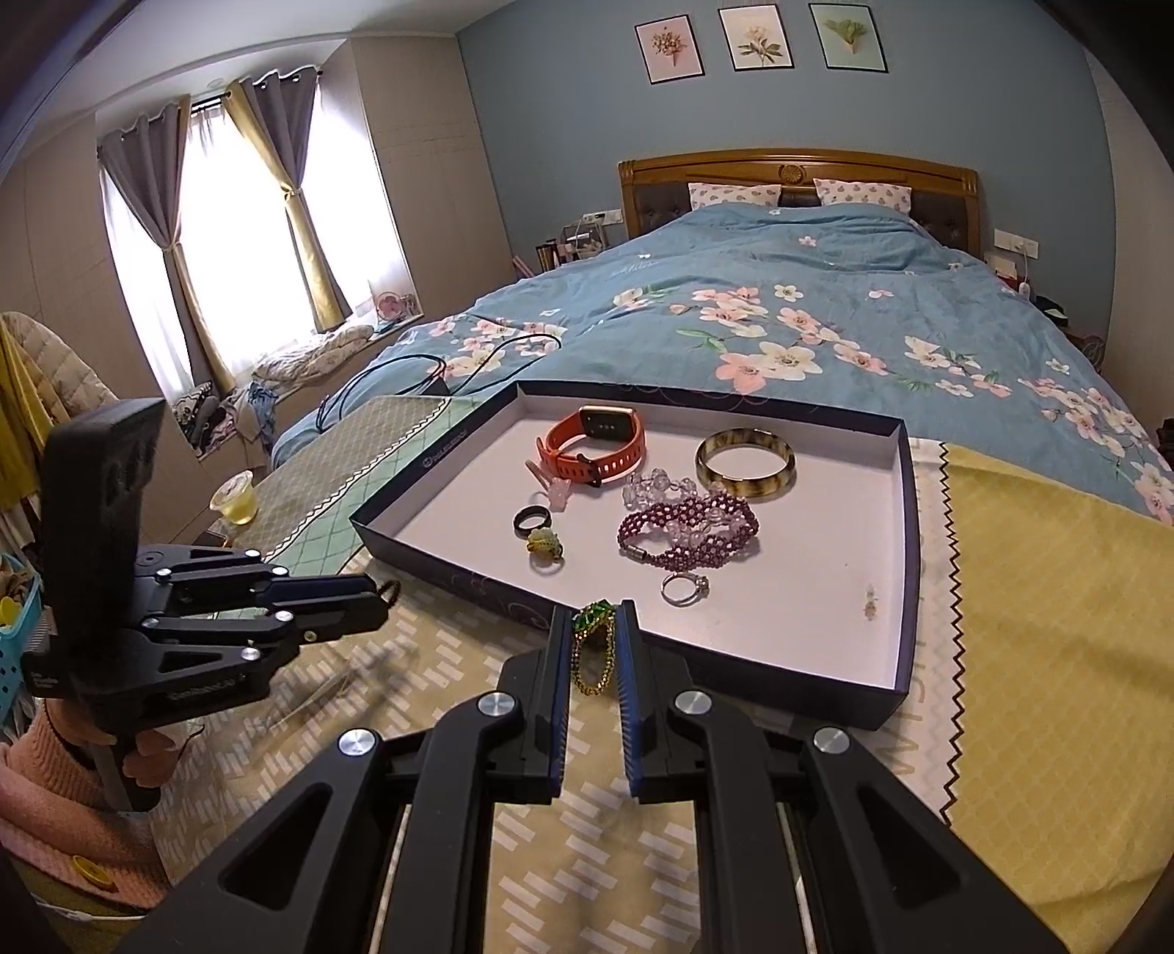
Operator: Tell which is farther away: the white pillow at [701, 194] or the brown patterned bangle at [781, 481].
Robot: white pillow
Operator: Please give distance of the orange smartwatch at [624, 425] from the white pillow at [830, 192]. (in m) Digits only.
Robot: 1.926
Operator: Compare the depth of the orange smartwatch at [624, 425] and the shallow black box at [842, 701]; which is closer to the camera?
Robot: shallow black box
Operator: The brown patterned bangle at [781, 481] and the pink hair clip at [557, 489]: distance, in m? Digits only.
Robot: 0.133
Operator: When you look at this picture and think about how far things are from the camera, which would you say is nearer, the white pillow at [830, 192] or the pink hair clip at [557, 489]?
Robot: pink hair clip
